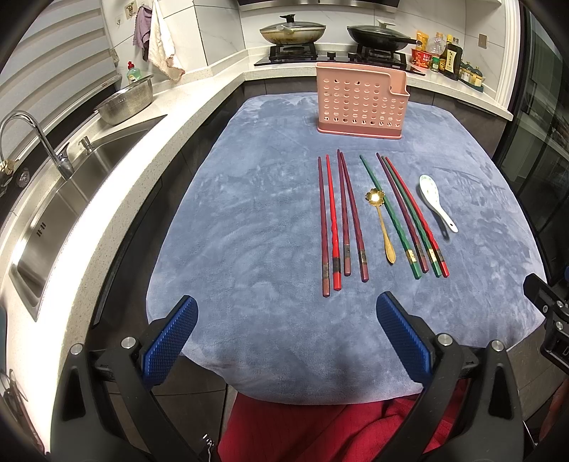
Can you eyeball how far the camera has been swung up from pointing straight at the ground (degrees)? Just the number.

35

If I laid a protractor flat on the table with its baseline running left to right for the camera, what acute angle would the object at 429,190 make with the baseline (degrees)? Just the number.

83

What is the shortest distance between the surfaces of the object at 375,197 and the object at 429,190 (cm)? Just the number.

6.9

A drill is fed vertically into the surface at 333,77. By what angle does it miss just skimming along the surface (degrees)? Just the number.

0

